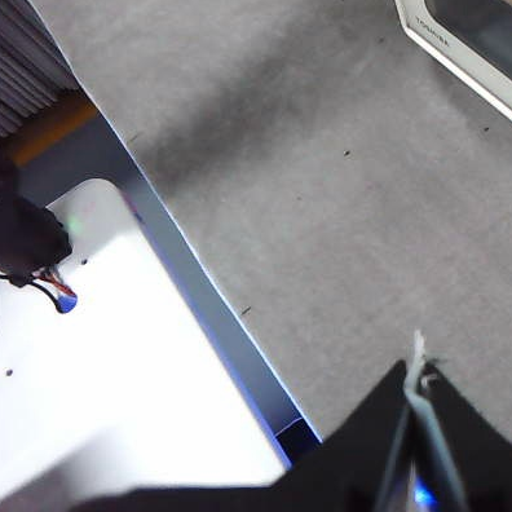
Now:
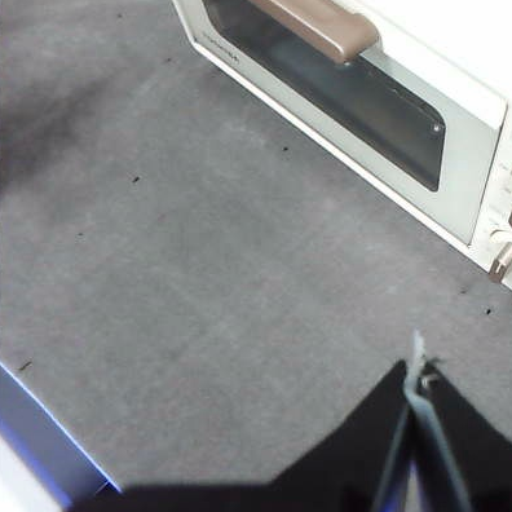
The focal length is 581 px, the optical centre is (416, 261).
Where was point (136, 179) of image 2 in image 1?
[347, 152]
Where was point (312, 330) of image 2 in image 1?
[499, 311]
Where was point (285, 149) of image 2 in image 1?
[485, 129]
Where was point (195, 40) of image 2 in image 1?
[407, 25]
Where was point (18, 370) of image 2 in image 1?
[241, 313]
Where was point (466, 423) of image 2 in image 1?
on the gripper
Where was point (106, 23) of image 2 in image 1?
[330, 5]
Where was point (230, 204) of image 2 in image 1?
[429, 181]
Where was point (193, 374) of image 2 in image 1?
[385, 338]
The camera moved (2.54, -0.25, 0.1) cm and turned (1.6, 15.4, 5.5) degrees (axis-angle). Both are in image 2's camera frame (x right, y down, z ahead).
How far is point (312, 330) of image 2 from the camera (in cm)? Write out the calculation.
Match in image 1: (499, 311)
Lens distortion: small
With the camera's turn undone = (499, 311) rotated by (-1.6, -15.4, -5.5) degrees = (347, 327)
Shift in x = 347 - 312 = 35 px
Pixels from centre = 347 - 416 = -69 px
Depth = (focal length × move right - pixels from centre × move ahead) / shift = (581 × 2.54 - (-69) × 0.1) / 35 = (1475.74 - (-6.9)) / 35 = 1482.64 / 35 = 42.4 cm
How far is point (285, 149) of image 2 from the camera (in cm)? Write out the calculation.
Match in image 1: (485, 129)
Lens distortion: small
With the camera's turn undone = (485, 129) rotated by (-1.6, -15.4, -5.5) degrees = (316, 147)
Shift in x = 316 - 285 = 31 px
Pixels from centre = 316 - 416 = -100 px
Depth = (focal length × move right - pixels from centre × move ahead) / shift = (581 × 2.54 - (-100) × 0.1) / 31 = (1475.74 - (-10)) / 31 = 1485.74 / 31 = 47.9 cm
